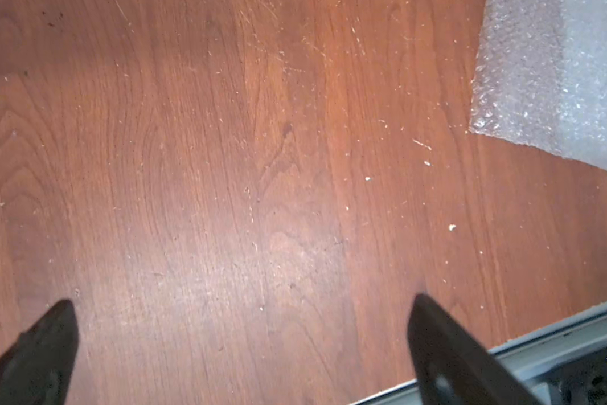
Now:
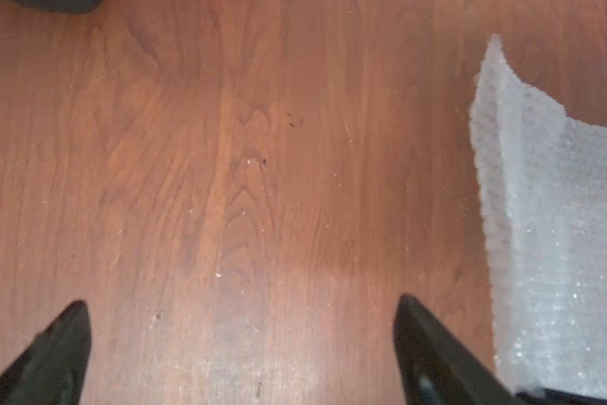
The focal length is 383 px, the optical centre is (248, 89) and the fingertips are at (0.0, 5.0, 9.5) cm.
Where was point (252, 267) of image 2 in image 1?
[39, 185]
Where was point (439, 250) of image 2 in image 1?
[259, 112]
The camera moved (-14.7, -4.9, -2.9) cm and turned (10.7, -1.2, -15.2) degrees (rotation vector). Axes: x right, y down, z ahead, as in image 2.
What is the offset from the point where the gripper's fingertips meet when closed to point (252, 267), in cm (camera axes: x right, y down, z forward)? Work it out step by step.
Match in image 1: (39, 185)
Lens distortion: small
With the camera's turn undone = (39, 185) rotated by (-10.7, 1.2, 15.2) degrees = (11, 202)
Shift in x = 11 - 252 = -241 px
Pixels from centre = 11 - 248 = -237 px
Depth = (focal length * move right - pixels from centre * move ahead) / shift = (383 * (-14.7) - (-237) * (-2.9)) / (-241) = (-5630.1 - 687.3) / (-241) = -6317.4 / (-241) = 26.2 cm
Right of the camera ≈ 0.3 cm
Down from the camera ≈ 11.4 cm
From the fingertips = (right, down, depth) - fingertips = (0.3, 11.4, 26.2) - (0.0, 5.0, 9.5) = (0.3, 6.4, 16.7) cm
Between the fingers? no
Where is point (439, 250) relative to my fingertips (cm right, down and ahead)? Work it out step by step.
Match in image 1: (259, 112)
Lens distortion: small
With the camera's turn undone = (259, 112) rotated by (-10.7, 1.2, 15.2) degrees = (251, 188)
Shift in x = 251 - 439 = -188 px
Pixels from centre = 251 - 248 = 3 px
Depth = (focal length * move right - pixels from centre * move ahead) / shift = (383 * (-14.7) - 3 * (-2.9)) / (-188) = (-5630.1 - (-8.7)) / (-188) = -5621.4 / (-188) = 29.9 cm
Right of the camera ≈ 15.0 cm
Down from the camera ≈ 11.7 cm
From the fingertips = (right, down, depth) - fingertips = (15.0, 11.7, 29.9) - (0.0, 5.0, 9.5) = (15.0, 6.7, 20.4) cm
Between the fingers? no
